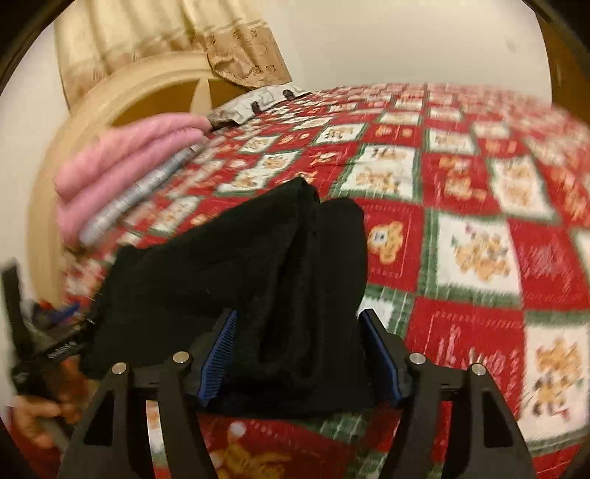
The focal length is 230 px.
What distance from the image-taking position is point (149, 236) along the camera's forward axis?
0.300 metres

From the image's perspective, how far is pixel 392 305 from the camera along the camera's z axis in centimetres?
12.5

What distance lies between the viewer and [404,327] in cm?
11.3

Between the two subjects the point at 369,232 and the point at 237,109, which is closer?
the point at 369,232

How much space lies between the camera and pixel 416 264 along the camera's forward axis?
140mm

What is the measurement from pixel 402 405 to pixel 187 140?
74.8cm

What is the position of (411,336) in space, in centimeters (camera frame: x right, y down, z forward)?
(6.3, 4.6, 10.8)

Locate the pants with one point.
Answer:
[258, 265]

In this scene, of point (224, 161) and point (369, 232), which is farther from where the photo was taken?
point (224, 161)

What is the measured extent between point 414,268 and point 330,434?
11.4cm

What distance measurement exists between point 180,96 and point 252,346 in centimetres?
122.1

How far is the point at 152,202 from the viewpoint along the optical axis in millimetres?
430

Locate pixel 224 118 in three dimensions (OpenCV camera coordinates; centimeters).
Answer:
(-30.7, -56.9, 79.2)

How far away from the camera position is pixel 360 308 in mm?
129

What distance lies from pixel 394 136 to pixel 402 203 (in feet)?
0.608

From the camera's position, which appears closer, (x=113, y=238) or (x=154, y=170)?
(x=113, y=238)

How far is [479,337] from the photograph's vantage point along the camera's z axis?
9.2 cm

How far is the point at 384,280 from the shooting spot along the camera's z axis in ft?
0.456
